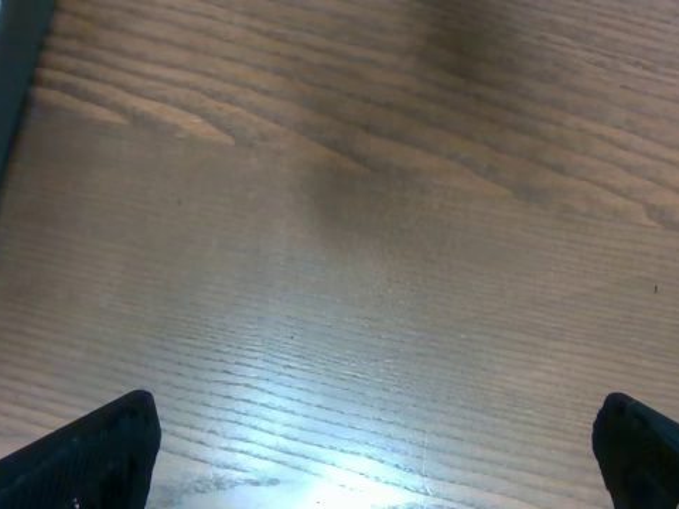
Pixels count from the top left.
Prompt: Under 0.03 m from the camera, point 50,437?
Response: Nope

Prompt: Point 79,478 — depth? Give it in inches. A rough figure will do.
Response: About 3 in from the camera.

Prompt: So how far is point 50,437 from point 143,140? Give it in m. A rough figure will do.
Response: About 0.22 m apart.

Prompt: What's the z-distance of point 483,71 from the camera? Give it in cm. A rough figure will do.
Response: The camera is 26 cm from point 483,71.

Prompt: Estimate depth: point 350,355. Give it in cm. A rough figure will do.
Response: I'd estimate 26 cm.

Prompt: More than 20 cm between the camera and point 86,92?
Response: Yep

